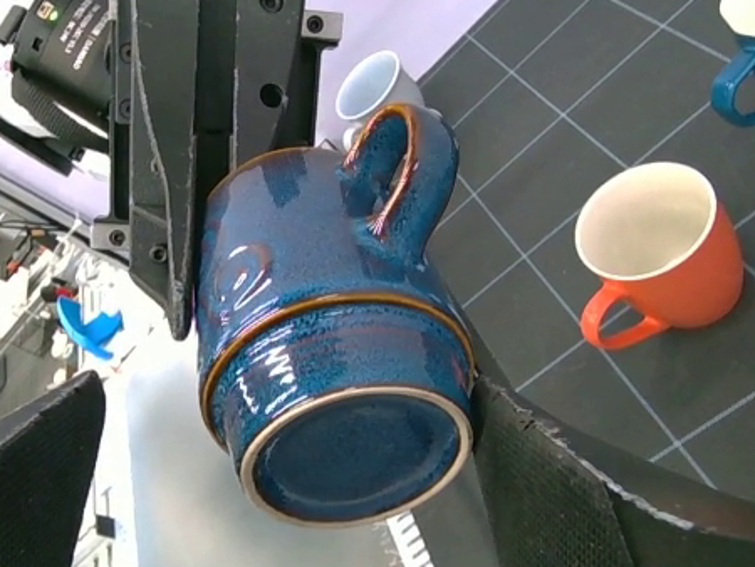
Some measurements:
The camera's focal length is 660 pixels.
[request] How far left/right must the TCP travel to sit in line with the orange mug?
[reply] 24.2 centimetres to the right
